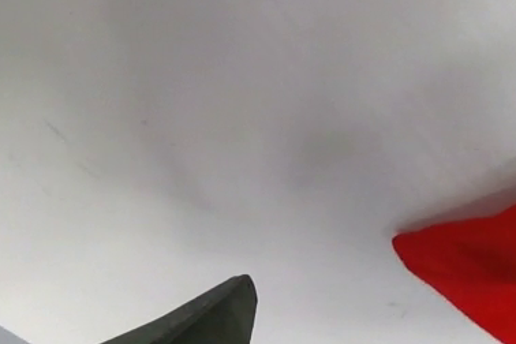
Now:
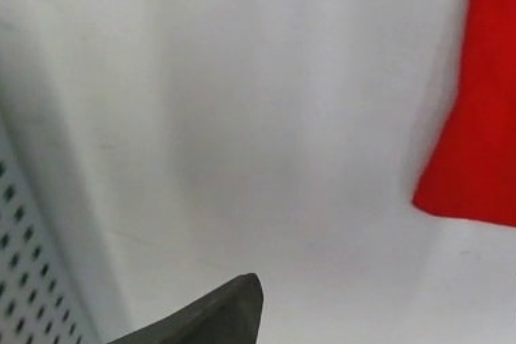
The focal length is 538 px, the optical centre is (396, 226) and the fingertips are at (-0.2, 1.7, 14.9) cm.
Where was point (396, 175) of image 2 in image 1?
[404, 208]
